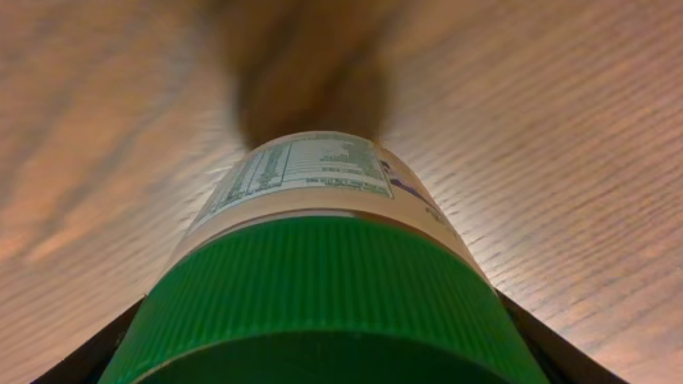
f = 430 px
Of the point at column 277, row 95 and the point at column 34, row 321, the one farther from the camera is the point at column 34, row 321.
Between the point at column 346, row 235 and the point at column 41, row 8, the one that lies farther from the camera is the point at column 41, row 8.
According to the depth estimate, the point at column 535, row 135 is 15.3 centimetres from the camera.
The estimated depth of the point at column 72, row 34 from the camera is 13.0 centimetres.
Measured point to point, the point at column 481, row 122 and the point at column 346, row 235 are 10.4 centimetres apart.
